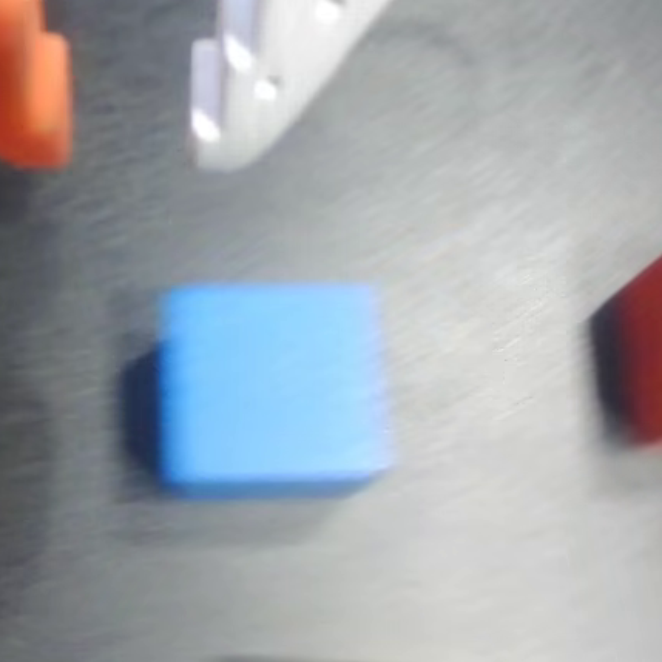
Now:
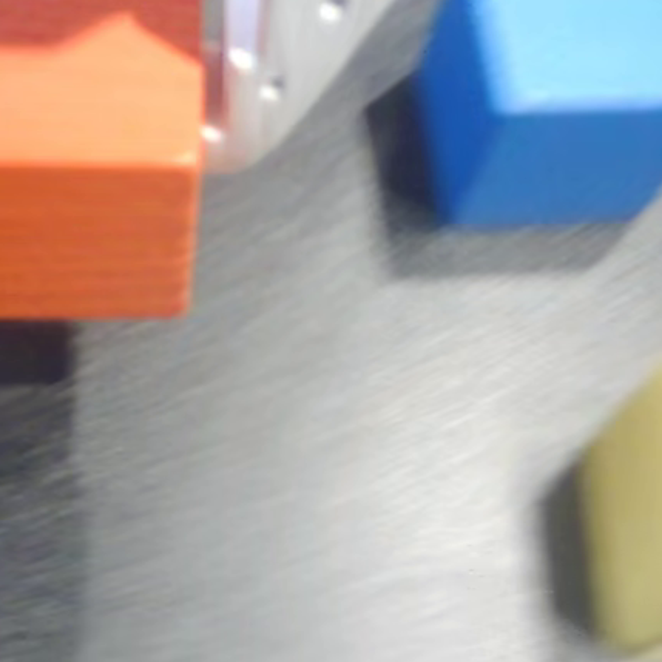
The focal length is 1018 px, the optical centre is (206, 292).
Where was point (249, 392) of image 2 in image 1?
[38, 629]
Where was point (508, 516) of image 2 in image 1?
out of view
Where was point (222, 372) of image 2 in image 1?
[19, 610]
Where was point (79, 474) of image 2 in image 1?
out of view
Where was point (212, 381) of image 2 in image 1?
[9, 618]
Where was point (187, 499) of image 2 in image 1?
out of view
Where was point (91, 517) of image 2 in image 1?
out of view
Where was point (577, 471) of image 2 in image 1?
out of view
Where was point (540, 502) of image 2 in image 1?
out of view
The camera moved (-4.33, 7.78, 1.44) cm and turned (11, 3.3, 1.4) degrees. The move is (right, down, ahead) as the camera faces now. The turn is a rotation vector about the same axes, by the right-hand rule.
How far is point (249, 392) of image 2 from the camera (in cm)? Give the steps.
Same point in image 1: (38, 629)
Lens distortion: too large to triangulate
Estimated depth ~ 14.4 cm
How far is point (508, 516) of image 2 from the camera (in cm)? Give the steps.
Same point in image 1: out of view, so can't triangulate
Estimated depth ~ 13.5 cm
